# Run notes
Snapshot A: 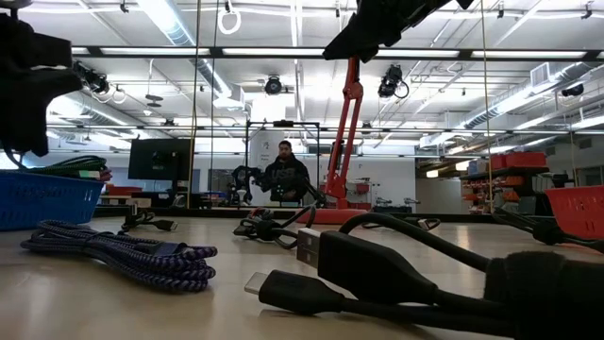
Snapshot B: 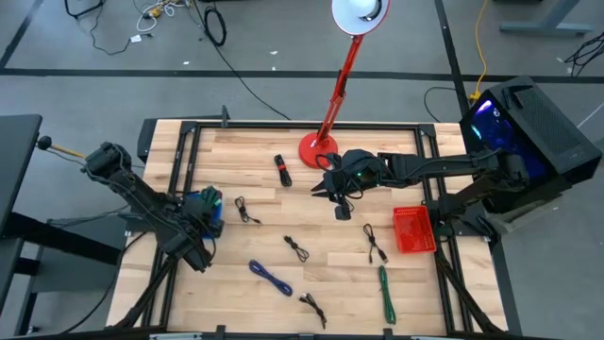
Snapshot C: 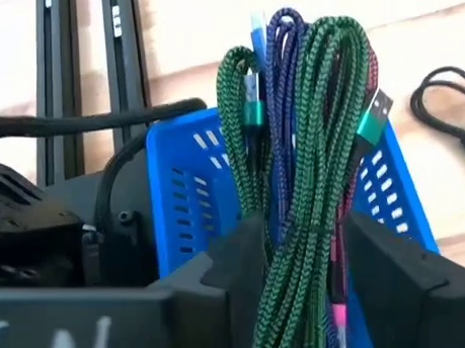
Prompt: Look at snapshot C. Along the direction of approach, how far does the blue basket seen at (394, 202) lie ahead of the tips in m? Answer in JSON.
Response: {"answer_m": 0.044}

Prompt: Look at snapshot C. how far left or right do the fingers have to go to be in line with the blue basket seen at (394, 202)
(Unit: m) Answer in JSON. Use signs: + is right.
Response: {"right_m": 0.046}

